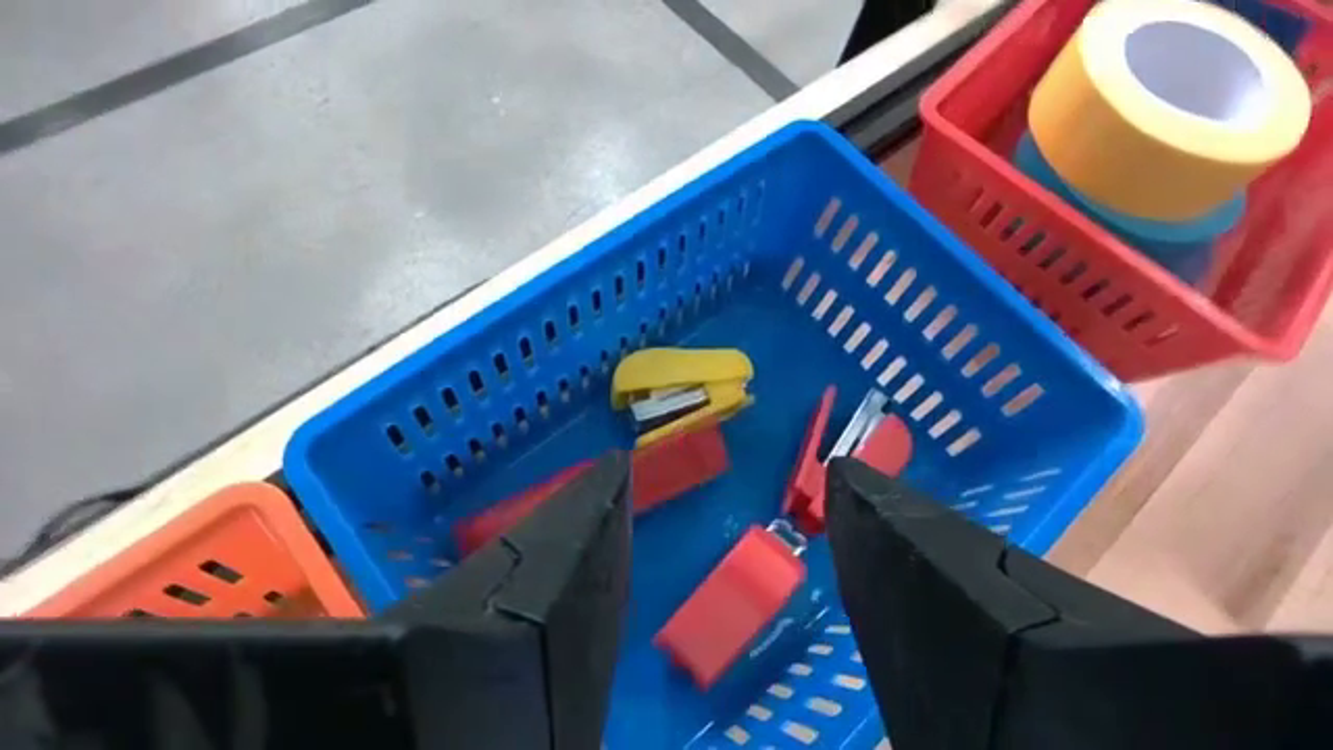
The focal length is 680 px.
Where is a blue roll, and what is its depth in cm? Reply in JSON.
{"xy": [1188, 240], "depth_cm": 18.4}
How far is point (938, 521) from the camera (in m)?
0.080
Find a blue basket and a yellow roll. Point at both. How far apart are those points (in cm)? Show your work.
Blue basket: pixel (979, 365), depth ≈ 17.3 cm
Yellow roll: pixel (1157, 105), depth ≈ 16.5 cm
Offset across the image ≈ 7.6 cm
Depth offset = 17.3 − 16.5 = 0.8 cm
Distance = √(offset across the image² + depth offset²) = √(7.6² + 0.8²) = 7.6 cm
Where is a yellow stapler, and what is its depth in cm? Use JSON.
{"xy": [684, 390], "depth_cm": 17.9}
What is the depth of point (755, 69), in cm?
129.0
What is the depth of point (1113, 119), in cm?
17.1
